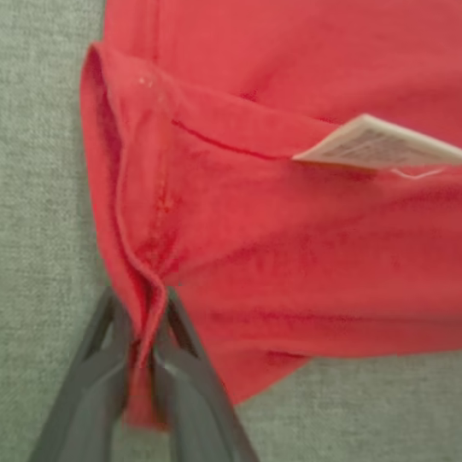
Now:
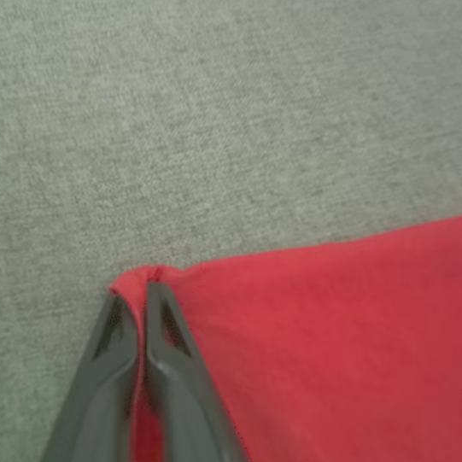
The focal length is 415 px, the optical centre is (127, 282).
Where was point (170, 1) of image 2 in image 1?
out of view
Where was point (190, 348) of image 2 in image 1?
on the gripper
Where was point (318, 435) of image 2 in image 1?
out of view
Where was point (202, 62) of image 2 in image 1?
out of view
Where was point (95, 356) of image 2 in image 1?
on the gripper
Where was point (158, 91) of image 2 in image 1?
out of view
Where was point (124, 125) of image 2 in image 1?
out of view
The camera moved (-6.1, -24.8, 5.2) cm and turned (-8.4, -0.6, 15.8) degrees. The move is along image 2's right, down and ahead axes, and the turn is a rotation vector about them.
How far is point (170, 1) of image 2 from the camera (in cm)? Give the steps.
In image 1: out of view, so can't triangulate
Depth by eye ≈ 12.3 cm
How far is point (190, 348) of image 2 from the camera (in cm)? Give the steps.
In image 1: it moves with the camera, so can't triangulate
Depth by eye ≈ 8.1 cm
